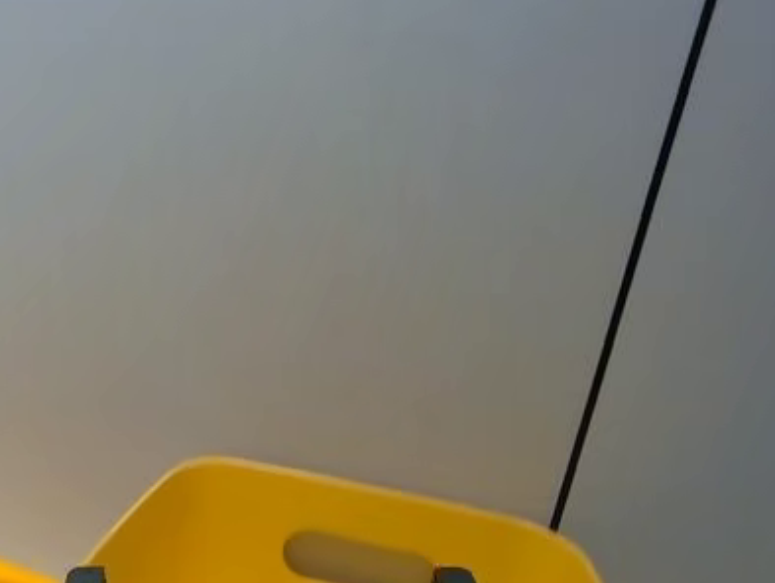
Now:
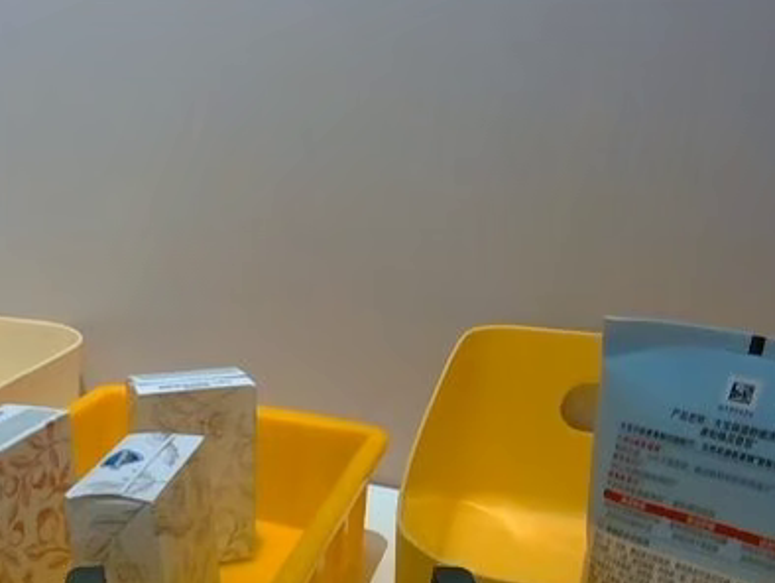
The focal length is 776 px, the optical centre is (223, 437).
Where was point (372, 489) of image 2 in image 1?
out of view
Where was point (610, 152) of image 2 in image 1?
[333, 283]
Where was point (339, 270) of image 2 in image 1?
[53, 378]
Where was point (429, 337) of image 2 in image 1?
[151, 461]
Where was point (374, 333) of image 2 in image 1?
[93, 451]
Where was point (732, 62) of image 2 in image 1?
[452, 202]
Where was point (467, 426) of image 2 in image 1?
[179, 570]
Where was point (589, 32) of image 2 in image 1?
[307, 149]
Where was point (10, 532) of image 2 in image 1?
out of view
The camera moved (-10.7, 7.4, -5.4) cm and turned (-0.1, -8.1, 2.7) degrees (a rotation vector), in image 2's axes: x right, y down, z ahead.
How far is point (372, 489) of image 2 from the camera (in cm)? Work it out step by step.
Match in image 1: out of view, so can't triangulate
Estimated depth ≈ 51.9 cm
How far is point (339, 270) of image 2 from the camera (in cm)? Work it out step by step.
Match in image 1: (53, 378)
Lens distortion: small
Without the rotation = (53, 378) rotated by (0.1, 8.1, -2.7) degrees = (163, 383)
Parallax in x = 163 − 339 = -176 px
Pixels from centre = 163 − 223 = -60 px
Depth = (focal length × move right − pixels from centre × move ahead) ÷ parallax = (776 × (-10.7) − (-60) × (-5.4)) ÷ (-176) = (-8303.2 − 324) ÷ (-176) = -8627.2 ÷ (-176) = 49.0 cm
